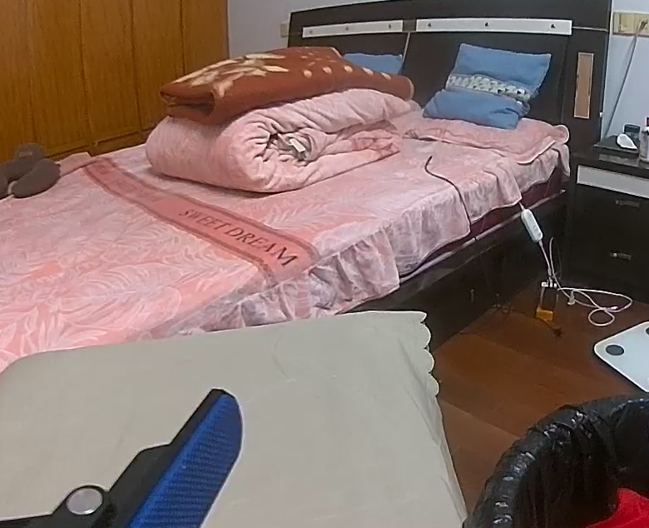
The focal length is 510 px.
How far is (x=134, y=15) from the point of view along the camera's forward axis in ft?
9.691

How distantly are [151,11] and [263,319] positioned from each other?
2910 millimetres

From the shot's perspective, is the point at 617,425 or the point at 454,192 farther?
the point at 454,192

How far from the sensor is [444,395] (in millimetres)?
1219

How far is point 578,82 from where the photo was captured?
163.3 cm

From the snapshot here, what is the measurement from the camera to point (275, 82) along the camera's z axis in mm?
1281

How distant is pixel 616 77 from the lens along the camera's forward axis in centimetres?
156.4

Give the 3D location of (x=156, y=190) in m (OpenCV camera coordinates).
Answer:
(-0.521, -0.215, 1.495)

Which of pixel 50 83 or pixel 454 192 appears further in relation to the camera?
pixel 50 83

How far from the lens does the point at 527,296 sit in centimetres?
157.0

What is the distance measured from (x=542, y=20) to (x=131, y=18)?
259.3 centimetres

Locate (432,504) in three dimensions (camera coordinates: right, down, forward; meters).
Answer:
(0.080, 0.200, 0.384)

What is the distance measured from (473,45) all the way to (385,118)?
0.733 metres

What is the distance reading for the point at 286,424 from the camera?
49.2 centimetres

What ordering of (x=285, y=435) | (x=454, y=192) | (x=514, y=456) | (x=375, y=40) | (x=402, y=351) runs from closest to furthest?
(x=514, y=456) < (x=285, y=435) < (x=402, y=351) < (x=454, y=192) < (x=375, y=40)

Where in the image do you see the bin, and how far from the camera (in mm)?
[529, 478], 361 mm

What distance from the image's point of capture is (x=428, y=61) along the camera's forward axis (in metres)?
2.133

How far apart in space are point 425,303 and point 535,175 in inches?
25.45
